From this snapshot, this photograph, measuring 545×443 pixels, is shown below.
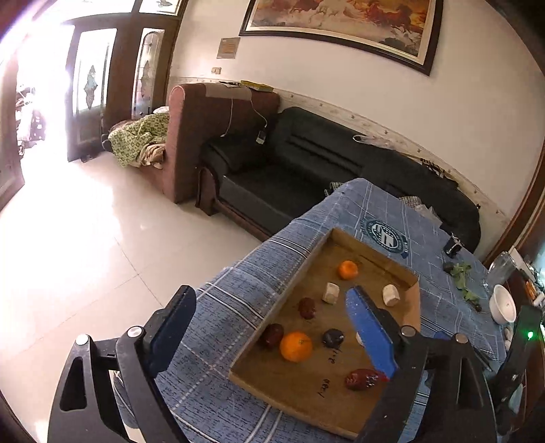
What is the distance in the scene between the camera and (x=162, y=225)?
1.33 m

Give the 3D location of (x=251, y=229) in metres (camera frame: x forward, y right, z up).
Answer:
(1.310, -0.123, 0.003)

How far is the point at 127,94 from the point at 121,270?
8.026 ft

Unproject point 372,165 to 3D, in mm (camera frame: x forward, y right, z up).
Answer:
(1264, 686, 436)

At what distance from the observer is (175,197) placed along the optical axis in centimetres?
146.2

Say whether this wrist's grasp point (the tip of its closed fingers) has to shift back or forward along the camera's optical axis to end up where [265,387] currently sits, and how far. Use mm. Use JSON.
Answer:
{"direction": "forward", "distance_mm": 41}

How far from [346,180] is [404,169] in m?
0.43

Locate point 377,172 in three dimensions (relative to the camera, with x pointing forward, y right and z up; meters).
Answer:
(1.254, 0.717, 0.388)

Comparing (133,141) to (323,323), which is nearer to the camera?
(323,323)

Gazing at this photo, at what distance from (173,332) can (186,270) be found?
113.9 centimetres

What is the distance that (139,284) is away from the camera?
0.95 m

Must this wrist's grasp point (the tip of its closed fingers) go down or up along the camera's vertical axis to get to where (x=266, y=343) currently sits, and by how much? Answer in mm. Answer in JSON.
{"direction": "down", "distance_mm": 88}

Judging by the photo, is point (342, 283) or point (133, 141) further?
point (133, 141)

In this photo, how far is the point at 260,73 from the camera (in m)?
1.66

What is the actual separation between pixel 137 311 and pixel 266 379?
3.174 feet

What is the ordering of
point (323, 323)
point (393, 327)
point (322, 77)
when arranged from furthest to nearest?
1. point (322, 77)
2. point (323, 323)
3. point (393, 327)

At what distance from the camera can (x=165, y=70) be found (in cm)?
211.2

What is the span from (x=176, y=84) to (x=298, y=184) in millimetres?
2559

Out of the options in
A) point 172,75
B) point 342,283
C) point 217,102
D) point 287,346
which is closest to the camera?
point 287,346

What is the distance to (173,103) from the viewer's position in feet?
3.43

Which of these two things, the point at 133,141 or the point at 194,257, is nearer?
the point at 194,257

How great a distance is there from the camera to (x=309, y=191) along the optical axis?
136.7 cm

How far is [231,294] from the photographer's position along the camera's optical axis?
0.814 feet

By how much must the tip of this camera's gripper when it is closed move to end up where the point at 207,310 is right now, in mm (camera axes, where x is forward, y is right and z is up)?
(91, -74, -59)

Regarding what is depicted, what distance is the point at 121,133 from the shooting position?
1.36 m

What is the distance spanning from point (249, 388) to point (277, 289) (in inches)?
5.60

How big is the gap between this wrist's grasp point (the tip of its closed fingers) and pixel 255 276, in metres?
0.15
